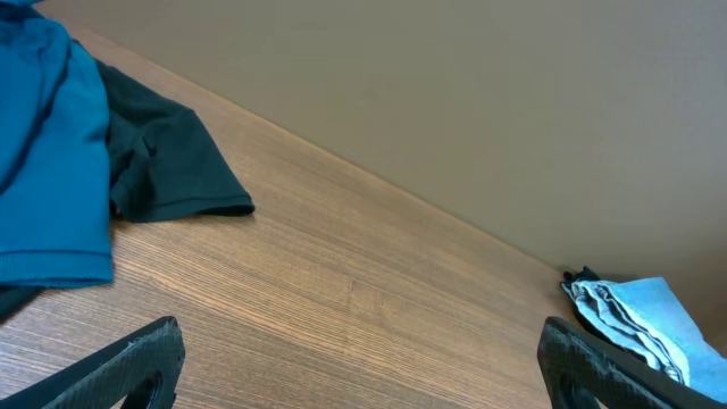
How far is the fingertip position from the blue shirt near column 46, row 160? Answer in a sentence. The distance separating the blue shirt near column 46, row 160 from the fingertips is 306 mm.
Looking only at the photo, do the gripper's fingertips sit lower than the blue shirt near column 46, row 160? Yes.
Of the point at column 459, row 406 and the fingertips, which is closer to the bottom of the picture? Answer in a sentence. The point at column 459, row 406 is nearer the bottom of the picture than the fingertips.
